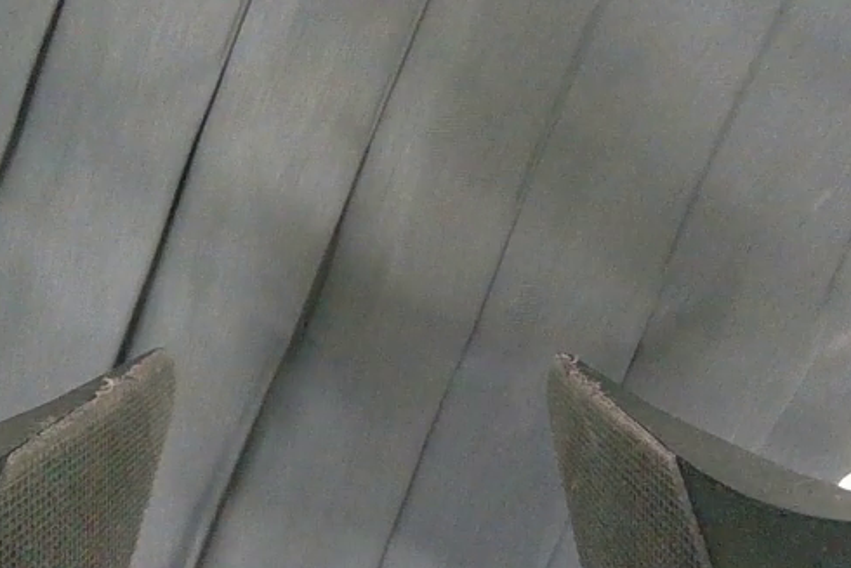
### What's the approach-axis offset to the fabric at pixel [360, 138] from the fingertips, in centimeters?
roughly 6.5 cm

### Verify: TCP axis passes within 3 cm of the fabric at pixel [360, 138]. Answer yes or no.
yes

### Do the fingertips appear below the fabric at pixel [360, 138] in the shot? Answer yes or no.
yes

